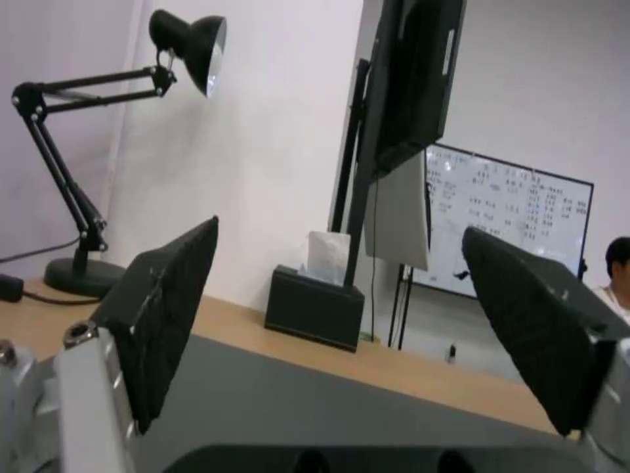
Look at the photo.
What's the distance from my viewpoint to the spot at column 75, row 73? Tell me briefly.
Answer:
Around 29.8 in.
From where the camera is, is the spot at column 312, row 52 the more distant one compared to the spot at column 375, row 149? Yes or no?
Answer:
no
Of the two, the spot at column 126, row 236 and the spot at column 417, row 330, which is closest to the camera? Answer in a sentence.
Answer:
That would be the spot at column 126, row 236.
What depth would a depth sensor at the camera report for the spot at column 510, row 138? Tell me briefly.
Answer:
Roughly 113.3 in.
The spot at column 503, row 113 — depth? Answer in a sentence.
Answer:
It's roughly 113.4 in from the lens.
